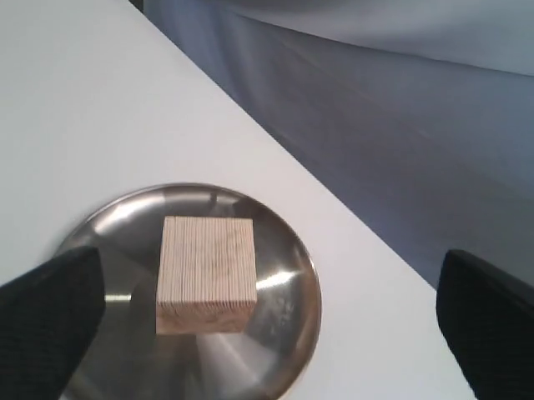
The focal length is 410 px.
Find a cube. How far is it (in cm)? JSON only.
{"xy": [206, 295], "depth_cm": 32.9}
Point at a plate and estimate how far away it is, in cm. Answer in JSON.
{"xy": [130, 362], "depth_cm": 35.8}
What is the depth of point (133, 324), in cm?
37.7
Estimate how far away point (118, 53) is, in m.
0.615
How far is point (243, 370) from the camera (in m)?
0.373
